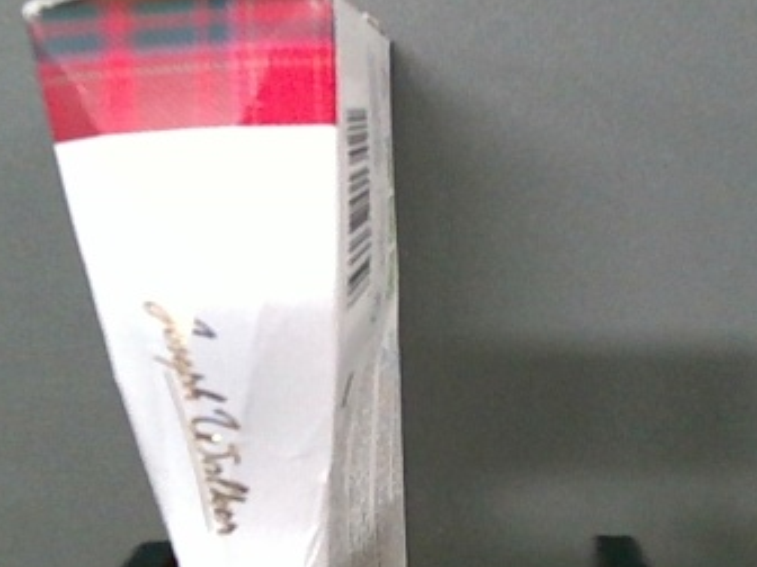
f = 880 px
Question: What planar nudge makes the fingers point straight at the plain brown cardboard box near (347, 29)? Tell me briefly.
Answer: I can't tell, because I don't see any plain brown cardboard box.

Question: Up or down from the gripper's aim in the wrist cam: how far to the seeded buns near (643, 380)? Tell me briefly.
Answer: I don't see the seeded buns anywhere in the frame.

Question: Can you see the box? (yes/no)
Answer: Yes.

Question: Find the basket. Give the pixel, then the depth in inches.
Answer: The camera can't see the basket from here.

